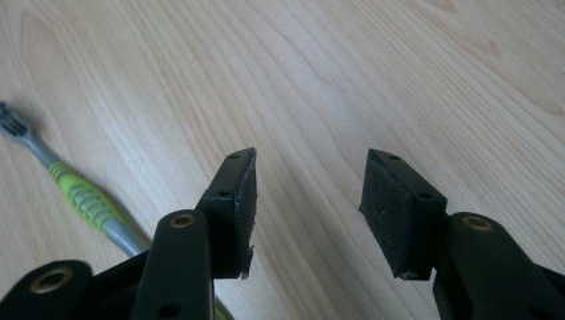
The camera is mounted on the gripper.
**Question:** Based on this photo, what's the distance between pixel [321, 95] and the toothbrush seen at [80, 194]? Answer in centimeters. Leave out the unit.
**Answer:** 13

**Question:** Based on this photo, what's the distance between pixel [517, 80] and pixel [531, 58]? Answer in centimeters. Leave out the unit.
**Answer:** 2

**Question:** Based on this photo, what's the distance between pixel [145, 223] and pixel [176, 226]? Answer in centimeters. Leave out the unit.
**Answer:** 9

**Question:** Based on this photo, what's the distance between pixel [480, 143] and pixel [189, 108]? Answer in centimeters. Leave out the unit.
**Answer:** 16

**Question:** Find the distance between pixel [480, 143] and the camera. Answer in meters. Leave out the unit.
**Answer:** 0.15

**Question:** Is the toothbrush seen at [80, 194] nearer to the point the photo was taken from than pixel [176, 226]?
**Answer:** no

